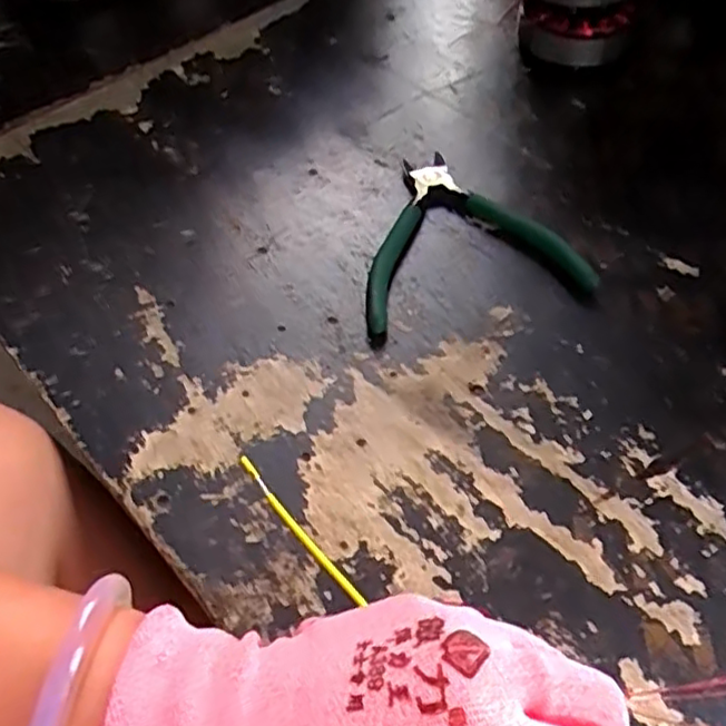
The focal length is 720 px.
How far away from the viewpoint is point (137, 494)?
0.341 meters

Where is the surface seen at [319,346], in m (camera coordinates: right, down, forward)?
(-0.024, -0.009, 0.392)

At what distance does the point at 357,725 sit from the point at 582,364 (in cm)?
23.8

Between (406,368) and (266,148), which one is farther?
(266,148)

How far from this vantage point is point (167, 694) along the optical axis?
0.210 m

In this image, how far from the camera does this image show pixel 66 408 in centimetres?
37.5

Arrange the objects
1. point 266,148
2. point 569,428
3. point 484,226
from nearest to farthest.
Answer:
1. point 569,428
2. point 484,226
3. point 266,148

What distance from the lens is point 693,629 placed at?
11.60 inches

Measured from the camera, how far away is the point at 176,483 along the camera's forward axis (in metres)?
0.344

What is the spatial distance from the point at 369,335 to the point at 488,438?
0.088 m

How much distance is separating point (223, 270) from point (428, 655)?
28.3 centimetres

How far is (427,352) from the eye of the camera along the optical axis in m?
0.390

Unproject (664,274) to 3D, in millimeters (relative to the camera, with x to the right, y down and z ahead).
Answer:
(172, -51, 414)

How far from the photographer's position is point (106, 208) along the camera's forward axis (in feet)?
1.565

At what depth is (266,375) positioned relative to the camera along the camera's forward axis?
38.4cm

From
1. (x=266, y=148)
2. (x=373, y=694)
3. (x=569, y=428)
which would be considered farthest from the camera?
(x=266, y=148)

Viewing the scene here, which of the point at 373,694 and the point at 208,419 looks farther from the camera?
the point at 208,419

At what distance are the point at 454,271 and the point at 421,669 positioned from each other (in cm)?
26.8

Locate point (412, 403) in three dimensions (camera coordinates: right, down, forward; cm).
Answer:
(2.5, 2.1, 37.1)

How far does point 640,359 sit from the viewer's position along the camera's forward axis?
1.247 ft

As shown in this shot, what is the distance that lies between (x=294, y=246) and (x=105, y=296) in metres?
0.115

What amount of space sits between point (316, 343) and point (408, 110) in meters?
0.218

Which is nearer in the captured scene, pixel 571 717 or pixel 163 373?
pixel 571 717
